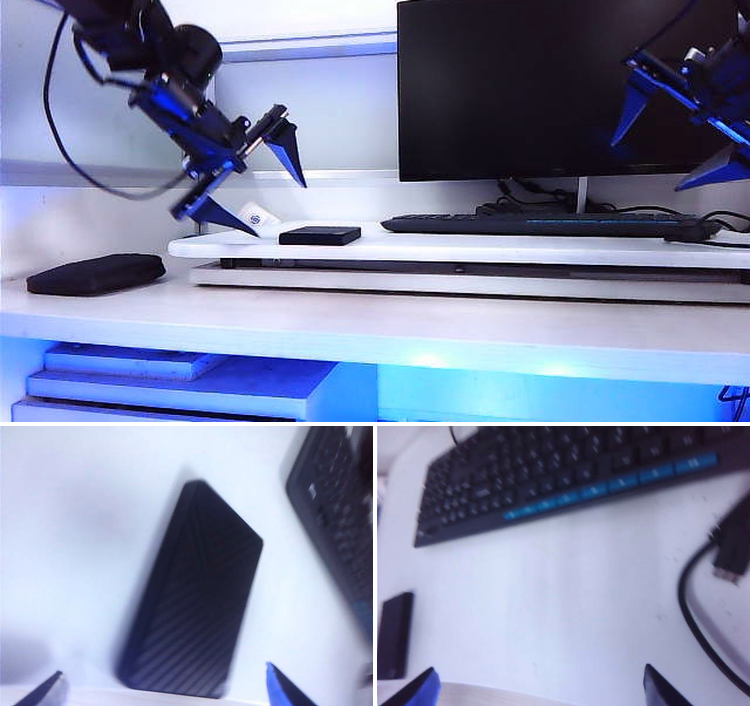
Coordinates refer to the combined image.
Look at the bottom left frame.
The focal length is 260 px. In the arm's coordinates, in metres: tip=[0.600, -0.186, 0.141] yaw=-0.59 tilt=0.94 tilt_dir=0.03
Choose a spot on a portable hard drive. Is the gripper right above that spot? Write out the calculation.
Portable hard drive: pixel (196, 595)
Spot straight below the gripper: (97, 643)
Offset right in the image ≈ 0.052 m
Offset up in the image ≈ 0.020 m
Image right, in the arm's axes = (cos(yaw), sin(yaw)) = (cos(-0.59), sin(-0.59)) = (0.831, -0.556)
Image up, in the arm's axes = (-sin(yaw), cos(yaw)) = (0.556, 0.831)
Move = offset right · image right + offset up · image up = 0.052 · (0.831, -0.556) + 0.020 · (0.556, 0.831) = (0.054, -0.012) m
New position = tip + move = (0.600, -0.186) + (0.054, -0.012) = (0.654, -0.198) m
Distance to move = √(0.054² + (-0.012)²) = 0.055 m
Lined up (within 0.02 m)? 0.055 ≥ 0.02, so no
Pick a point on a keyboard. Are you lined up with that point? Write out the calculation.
Keyboard: pixel (335, 524)
Spot straight below the gripper: (97, 643)
Offset right in the image ≈ 0.250 m
Offset up in the image ≈ 0.083 m
Image right, in the arm's axes = (cos(yaw), sin(yaw)) = (cos(-0.59), sin(-0.59)) = (0.831, -0.556)
Image up, in the arm's axes = (-sin(yaw), cos(yaw)) = (0.556, 0.831)
Move = offset right · image right + offset up · image up = 0.250 · (0.831, -0.556) + 0.083 · (0.556, 0.831) = (0.254, -0.070) m
New position = tip + move = (0.600, -0.186) + (0.254, -0.070) = (0.854, -0.256) m
Distance to move = √(0.254² + (-0.070)²) = 0.263 m
Lined up (within 0.02 m)? 0.263 ≥ 0.02, so no
